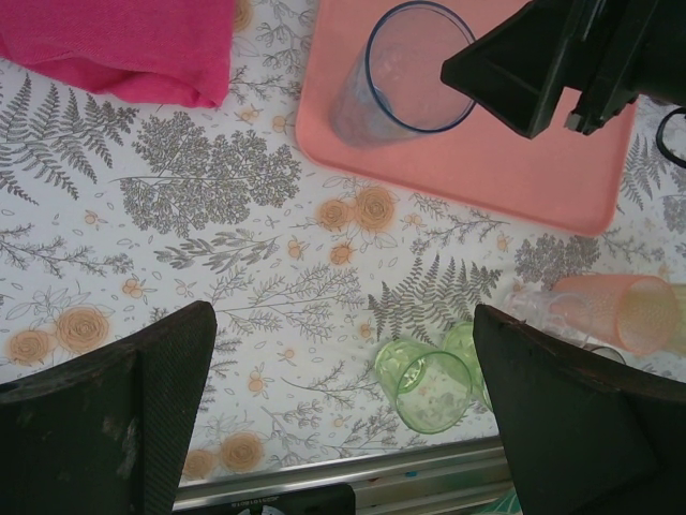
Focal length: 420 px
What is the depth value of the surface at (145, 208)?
Somewhere near 36.0 cm.
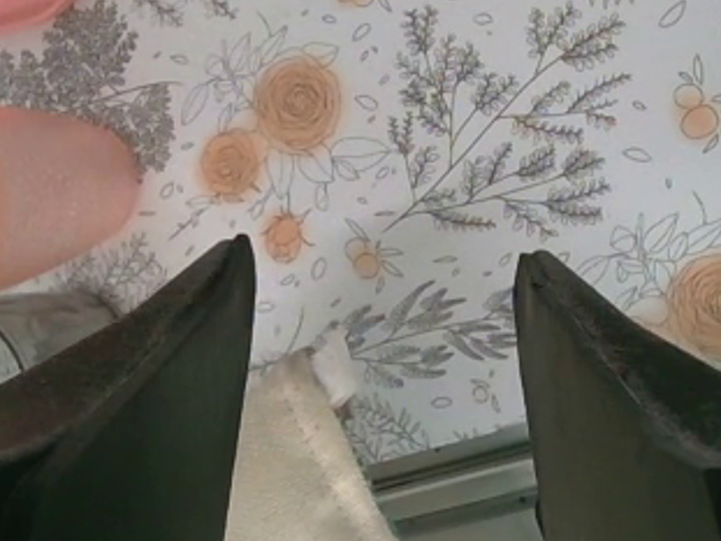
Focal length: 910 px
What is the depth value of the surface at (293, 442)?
Somewhere near 29.0 cm.
